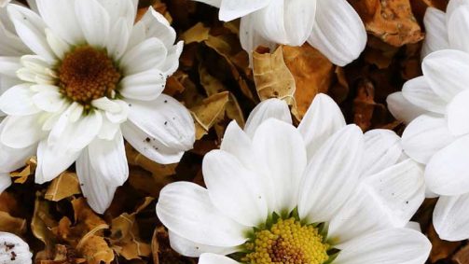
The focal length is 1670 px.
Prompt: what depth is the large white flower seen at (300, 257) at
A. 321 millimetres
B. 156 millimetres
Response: A

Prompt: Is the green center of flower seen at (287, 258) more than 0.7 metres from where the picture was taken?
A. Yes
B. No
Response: B

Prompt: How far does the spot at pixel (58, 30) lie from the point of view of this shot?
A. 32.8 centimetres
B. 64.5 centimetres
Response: A

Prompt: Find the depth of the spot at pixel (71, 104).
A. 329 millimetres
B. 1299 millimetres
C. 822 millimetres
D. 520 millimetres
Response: A

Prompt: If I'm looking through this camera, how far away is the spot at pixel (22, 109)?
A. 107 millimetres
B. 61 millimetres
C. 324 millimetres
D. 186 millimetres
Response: C

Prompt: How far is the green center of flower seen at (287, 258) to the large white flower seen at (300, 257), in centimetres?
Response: 0.3 centimetres

